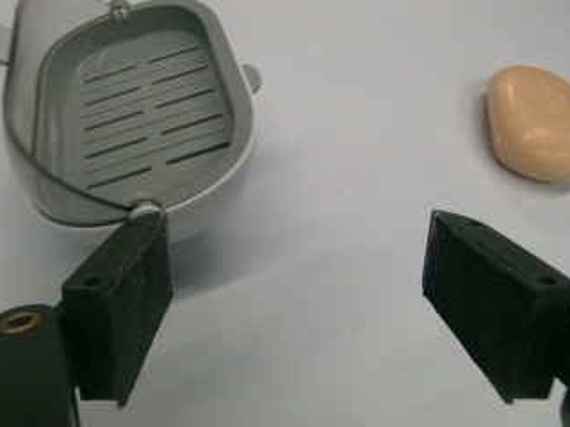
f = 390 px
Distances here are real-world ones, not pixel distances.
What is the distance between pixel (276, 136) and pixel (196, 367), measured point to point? Roughly 129mm
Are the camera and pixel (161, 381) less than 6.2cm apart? No
